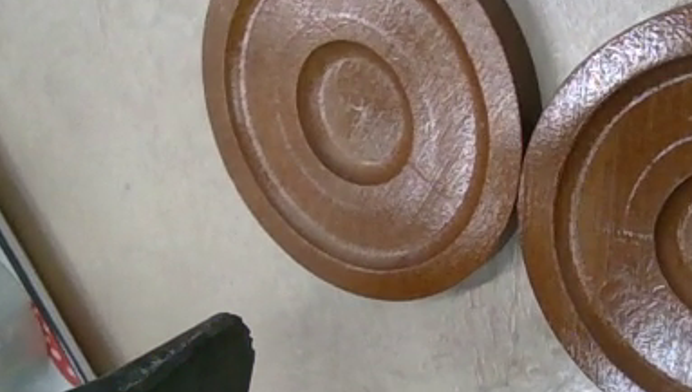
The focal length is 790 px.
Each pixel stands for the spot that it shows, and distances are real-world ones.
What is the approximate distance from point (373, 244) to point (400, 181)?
0.02m

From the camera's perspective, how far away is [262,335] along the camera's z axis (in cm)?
30.0

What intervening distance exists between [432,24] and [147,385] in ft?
0.39

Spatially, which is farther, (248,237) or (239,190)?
(248,237)

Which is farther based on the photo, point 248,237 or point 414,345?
point 248,237

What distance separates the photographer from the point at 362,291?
23.8 cm

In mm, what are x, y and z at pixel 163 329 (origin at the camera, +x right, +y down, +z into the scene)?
(-75, 57, 344)

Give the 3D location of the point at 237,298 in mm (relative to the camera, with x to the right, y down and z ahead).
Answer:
(-39, 39, 303)

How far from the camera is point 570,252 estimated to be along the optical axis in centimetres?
19.0

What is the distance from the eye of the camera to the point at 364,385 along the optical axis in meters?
0.27

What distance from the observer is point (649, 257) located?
0.580 feet

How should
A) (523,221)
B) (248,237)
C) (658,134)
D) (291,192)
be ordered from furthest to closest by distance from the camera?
(248,237) > (291,192) > (523,221) > (658,134)

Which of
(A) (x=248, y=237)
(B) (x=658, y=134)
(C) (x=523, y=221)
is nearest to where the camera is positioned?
(B) (x=658, y=134)

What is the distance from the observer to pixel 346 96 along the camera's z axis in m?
0.23

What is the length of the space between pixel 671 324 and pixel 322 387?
14.5 centimetres

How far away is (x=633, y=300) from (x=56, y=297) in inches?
11.44

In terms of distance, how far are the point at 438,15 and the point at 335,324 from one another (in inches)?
4.76

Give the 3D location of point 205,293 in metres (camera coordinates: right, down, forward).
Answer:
(-0.053, 0.038, 0.315)

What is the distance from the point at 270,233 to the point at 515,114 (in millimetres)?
100

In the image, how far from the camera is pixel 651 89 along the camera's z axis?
16.4cm

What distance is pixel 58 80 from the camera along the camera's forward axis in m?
0.33

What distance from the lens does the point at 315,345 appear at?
0.28 meters

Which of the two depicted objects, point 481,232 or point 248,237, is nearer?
point 481,232
